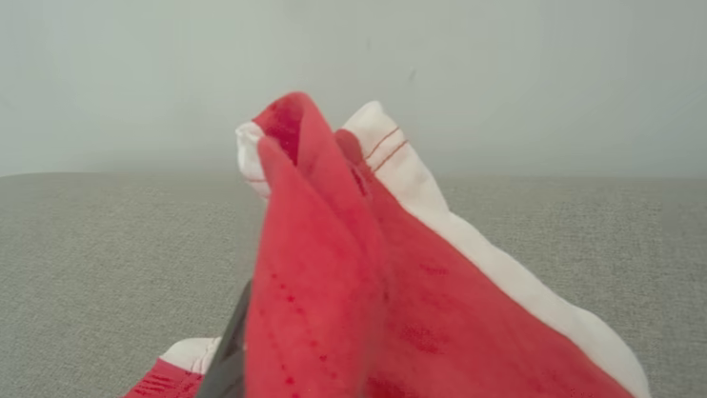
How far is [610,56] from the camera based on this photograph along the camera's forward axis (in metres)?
0.342

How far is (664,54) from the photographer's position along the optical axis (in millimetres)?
333

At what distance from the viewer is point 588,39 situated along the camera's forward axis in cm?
33.8

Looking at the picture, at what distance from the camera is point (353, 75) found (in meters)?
0.398

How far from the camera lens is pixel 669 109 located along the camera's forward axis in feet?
1.164

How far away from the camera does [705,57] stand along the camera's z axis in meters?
0.328

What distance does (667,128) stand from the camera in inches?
14.28

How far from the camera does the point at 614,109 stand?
0.364 metres
